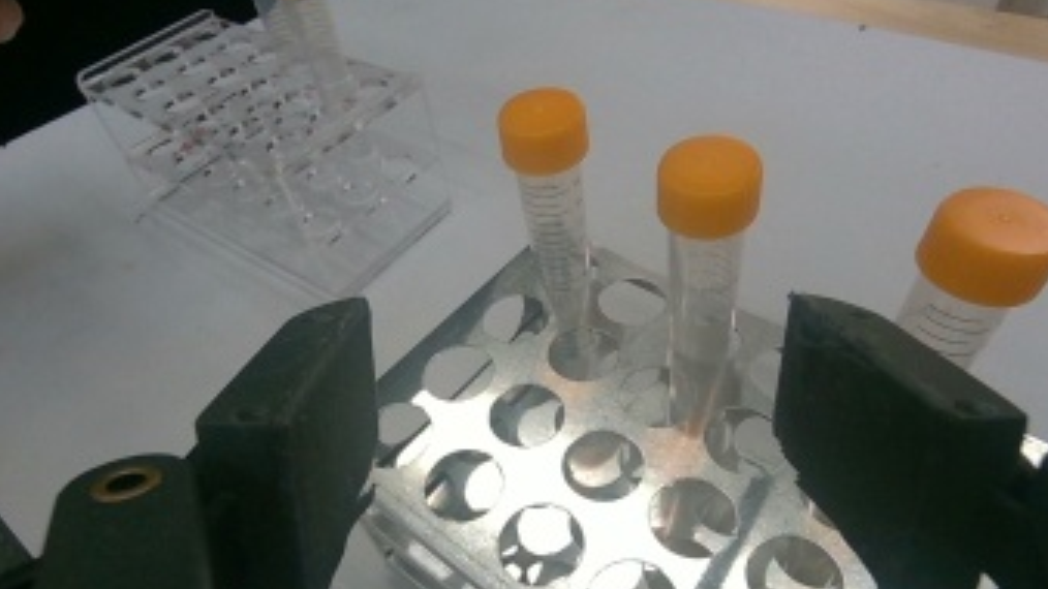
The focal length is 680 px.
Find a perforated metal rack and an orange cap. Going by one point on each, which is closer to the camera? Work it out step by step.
Perforated metal rack: pixel (624, 544), depth ~ 14.3 cm
Orange cap: pixel (993, 246), depth ~ 11.1 cm
Compare the depths: 11.1 < 14.3
Answer: orange cap
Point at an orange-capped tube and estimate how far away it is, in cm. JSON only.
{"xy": [541, 116], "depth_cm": 15.5}
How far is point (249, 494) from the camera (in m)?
0.071
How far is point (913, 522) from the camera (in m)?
0.074
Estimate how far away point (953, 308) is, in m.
0.120
